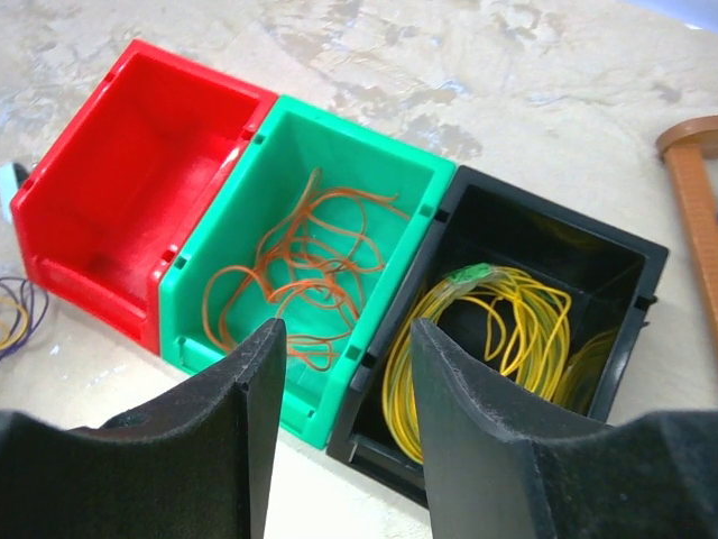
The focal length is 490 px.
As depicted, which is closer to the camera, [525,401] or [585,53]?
[525,401]

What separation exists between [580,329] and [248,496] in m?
0.28

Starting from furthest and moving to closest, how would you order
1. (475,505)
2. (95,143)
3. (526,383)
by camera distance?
(95,143), (526,383), (475,505)

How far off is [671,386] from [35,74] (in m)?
0.57

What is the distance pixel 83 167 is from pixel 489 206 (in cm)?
27.0

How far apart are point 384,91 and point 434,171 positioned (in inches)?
5.77

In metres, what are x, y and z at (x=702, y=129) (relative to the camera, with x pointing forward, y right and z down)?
(0.319, 0.224, -0.091)

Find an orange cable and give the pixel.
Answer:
[305,270]

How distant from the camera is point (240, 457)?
0.09 metres

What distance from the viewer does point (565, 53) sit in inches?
15.50

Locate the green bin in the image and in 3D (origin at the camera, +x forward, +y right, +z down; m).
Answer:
(406, 168), at (0.294, 0.028, -0.060)

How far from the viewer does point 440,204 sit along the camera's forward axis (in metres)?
0.27

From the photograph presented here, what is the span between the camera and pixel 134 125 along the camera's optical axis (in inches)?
13.92

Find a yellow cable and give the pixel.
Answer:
(496,337)

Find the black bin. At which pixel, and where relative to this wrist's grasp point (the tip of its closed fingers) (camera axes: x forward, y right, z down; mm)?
[642,264], offset (109, 153, -20)

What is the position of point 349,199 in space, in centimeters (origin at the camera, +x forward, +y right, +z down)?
(35.4, -0.7, -5.1)

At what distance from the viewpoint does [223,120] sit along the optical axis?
36.0 centimetres

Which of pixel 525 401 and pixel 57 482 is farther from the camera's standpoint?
pixel 525 401

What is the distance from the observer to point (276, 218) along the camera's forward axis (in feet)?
1.14

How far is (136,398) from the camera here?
13.20 inches

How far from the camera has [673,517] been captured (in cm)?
3.4
